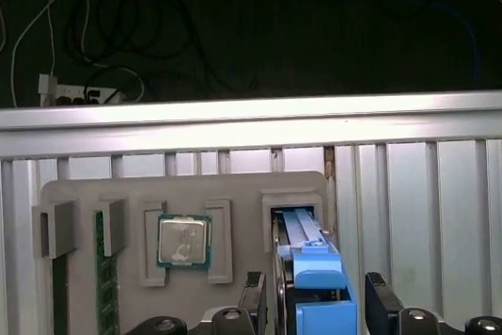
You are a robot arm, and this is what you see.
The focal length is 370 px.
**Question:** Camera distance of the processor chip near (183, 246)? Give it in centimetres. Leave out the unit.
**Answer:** 25.5

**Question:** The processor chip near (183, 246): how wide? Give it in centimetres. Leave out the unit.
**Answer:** 3.4

